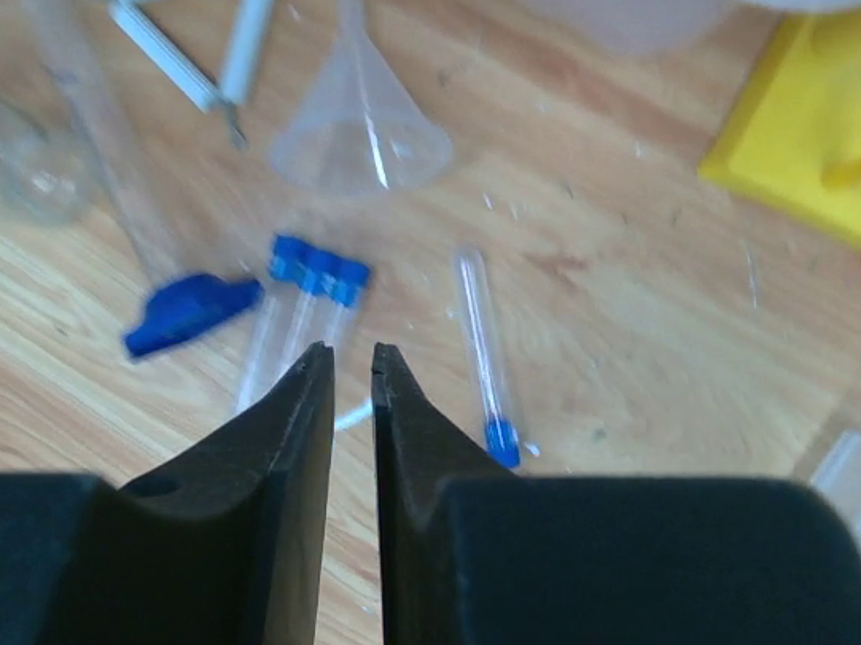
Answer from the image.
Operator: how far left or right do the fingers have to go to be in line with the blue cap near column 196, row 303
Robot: Left by 5.5 centimetres.
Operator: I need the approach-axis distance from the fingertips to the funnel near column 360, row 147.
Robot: 13.0 centimetres.
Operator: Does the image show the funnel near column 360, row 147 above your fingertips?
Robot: Yes.
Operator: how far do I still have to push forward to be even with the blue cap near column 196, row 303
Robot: 5.7 centimetres.
